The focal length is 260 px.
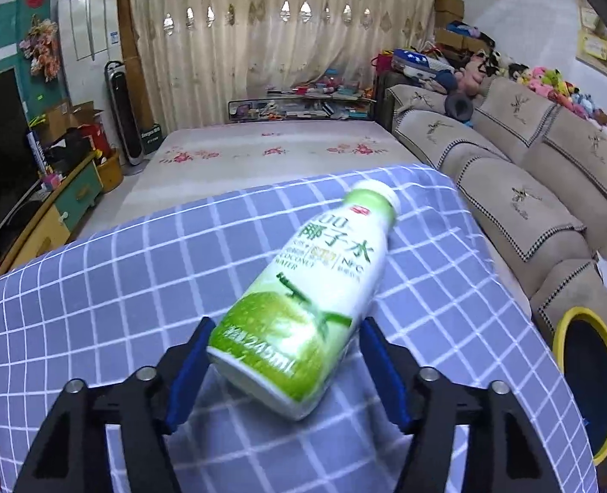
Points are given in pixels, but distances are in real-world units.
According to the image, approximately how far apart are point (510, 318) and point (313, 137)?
1772mm

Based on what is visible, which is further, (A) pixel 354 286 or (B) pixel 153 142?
(B) pixel 153 142

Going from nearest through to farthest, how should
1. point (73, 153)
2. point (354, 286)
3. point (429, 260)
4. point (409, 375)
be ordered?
point (409, 375) → point (354, 286) → point (429, 260) → point (73, 153)

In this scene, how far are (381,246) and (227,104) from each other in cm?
252.7

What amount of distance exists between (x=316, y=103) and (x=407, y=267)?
7.370 ft

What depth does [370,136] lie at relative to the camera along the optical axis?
5.895 feet

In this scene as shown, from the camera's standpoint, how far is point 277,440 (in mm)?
100

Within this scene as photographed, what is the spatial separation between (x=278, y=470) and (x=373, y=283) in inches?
3.97

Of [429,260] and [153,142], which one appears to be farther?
[153,142]

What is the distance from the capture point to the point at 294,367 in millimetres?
82

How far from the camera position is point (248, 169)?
136.5 cm

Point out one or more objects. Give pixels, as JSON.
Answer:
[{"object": "beige sofa", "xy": [525, 182]}]

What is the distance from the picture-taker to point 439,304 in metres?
0.159

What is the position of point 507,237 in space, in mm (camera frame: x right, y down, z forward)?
(861, -46, 864)

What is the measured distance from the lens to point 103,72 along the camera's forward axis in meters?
1.224

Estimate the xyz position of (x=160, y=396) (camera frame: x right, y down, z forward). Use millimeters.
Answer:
(-42, 45, 61)

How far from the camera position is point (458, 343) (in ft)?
0.452

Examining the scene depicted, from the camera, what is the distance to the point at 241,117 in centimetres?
202.9
